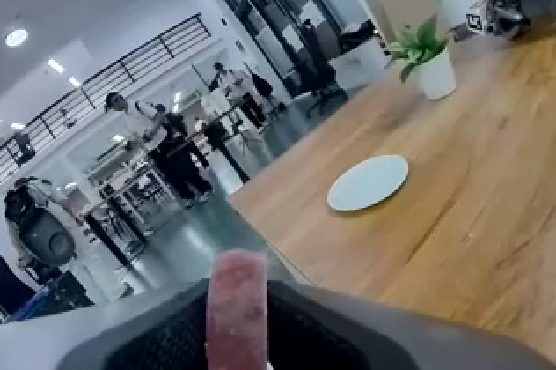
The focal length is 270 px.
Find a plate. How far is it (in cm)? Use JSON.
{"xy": [368, 182], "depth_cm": 45.9}
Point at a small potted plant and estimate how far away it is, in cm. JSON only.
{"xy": [431, 59], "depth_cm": 51.3}
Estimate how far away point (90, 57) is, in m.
5.858
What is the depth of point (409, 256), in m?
0.274
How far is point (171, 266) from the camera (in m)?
2.470
